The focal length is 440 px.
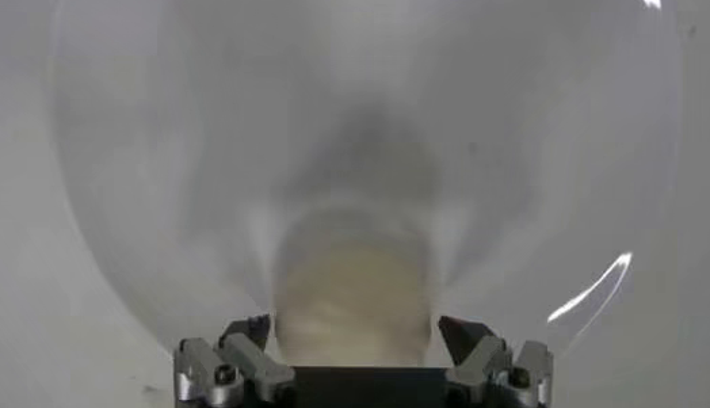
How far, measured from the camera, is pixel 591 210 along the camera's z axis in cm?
26.3

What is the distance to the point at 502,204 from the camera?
0.841ft

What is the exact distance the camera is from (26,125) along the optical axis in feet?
0.720

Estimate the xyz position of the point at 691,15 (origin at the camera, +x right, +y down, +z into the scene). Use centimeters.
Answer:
(19.8, -11.0, 27.2)

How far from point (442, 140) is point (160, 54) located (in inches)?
6.00

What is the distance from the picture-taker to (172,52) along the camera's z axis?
0.712ft

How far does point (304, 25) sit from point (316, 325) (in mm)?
160

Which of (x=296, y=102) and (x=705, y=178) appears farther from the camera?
(x=705, y=178)

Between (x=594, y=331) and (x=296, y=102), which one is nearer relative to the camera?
(x=296, y=102)

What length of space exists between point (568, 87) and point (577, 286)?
116mm

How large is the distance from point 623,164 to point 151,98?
0.261m

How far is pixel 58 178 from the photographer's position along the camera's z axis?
223mm

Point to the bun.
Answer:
[351,288]

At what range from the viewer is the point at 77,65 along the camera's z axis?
20.0 centimetres

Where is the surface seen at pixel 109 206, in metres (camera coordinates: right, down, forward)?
(-0.121, 0.001, 0.212)

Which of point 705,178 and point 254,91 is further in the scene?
point 705,178

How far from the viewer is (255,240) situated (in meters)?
0.236

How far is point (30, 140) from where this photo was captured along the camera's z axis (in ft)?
0.722
